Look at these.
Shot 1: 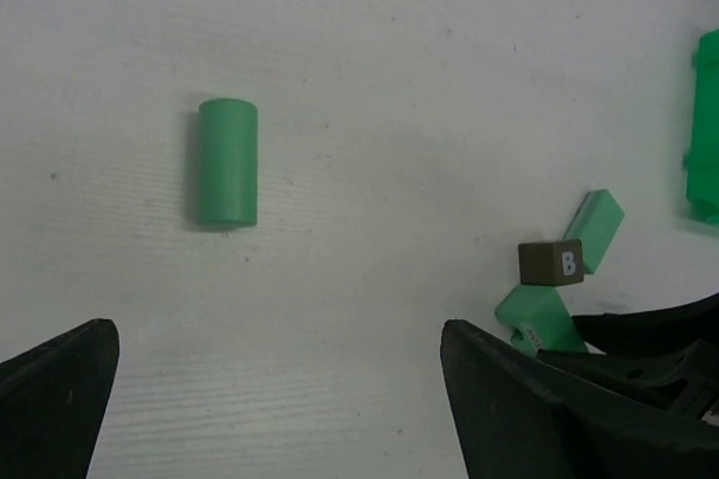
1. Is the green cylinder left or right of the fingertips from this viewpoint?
left
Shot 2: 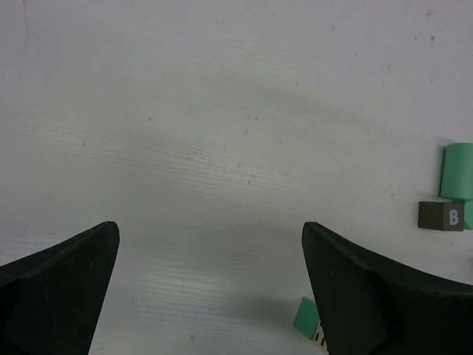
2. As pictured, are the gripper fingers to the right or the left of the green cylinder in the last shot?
left
